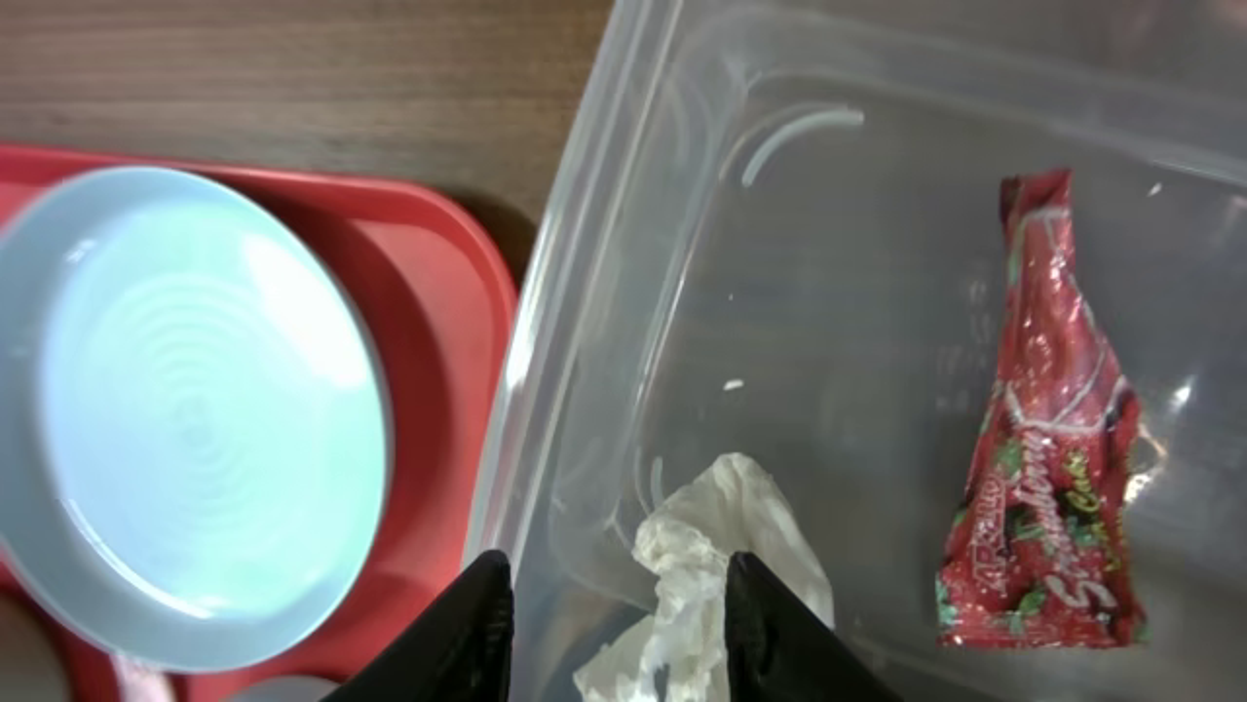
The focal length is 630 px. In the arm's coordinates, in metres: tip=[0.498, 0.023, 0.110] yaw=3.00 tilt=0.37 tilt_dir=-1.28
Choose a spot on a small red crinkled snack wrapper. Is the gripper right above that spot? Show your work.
Small red crinkled snack wrapper: pixel (1033, 585)
Where the gripper would land: (673, 426)
Error right in the picture: about 0.102 m
Error up in the picture: about -0.038 m
Picture right, in the arm's axes = (cos(yaw), sin(yaw)) = (cos(3.00), sin(3.00)) = (-0.990, 0.141)
Picture up, in the arm's axes = (-sin(yaw), cos(yaw)) = (-0.141, -0.990)
Move = error right * picture right + error up * picture up = 0.102 * (-0.990, 0.141) + (-0.038) * (-0.141, -0.990) = (-0.096, 0.052) m
Target = tip + move = (0.498, 0.023) + (-0.096, 0.052) = (0.402, 0.075) m
Length of the move = sqrt((-0.096)^2 + 0.052^2) = 0.109 m
Lined up (within 0.02 m)? 0.109 >= 0.02, so no
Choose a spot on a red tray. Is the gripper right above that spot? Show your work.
Red tray: pixel (414, 260)
Where the gripper would land: (673, 426)
Error right in the picture: about -0.091 m
Error up in the picture: about 0.053 m
Picture right, in the arm's axes = (cos(yaw), sin(yaw)) = (cos(3.00), sin(3.00)) = (-0.990, 0.141)
Picture up, in the arm's axes = (-sin(yaw), cos(yaw)) = (-0.141, -0.990)
Move = error right * picture right + error up * picture up = -0.091 * (-0.990, 0.141) + 0.053 * (-0.141, -0.990) = (0.083, -0.065) m
Target = tip + move = (0.498, 0.023) + (0.083, -0.065) = (0.581, -0.042) m
Length of the move = sqrt(0.083^2 + (-0.065)^2) = 0.105 m
Lined up (within 0.02 m)? 0.105 >= 0.02, so no
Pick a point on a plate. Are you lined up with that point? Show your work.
Plate: pixel (197, 422)
Where the gripper would land: (673, 426)
Error right in the picture: about -0.185 m
Error up in the picture: about -0.008 m
Picture right, in the arm's axes = (cos(yaw), sin(yaw)) = (cos(3.00), sin(3.00)) = (-0.990, 0.141)
Picture up, in the arm's axes = (-sin(yaw), cos(yaw)) = (-0.141, -0.990)
Move = error right * picture right + error up * picture up = -0.185 * (-0.990, 0.141) + (-0.008) * (-0.141, -0.990) = (0.184, -0.018) m
Target = tip + move = (0.498, 0.023) + (0.184, -0.018) = (0.682, 0.005) m
Length of the move = sqrt(0.184^2 + (-0.018)^2) = 0.185 m
Lined up (within 0.02 m)? 0.185 >= 0.02, so no
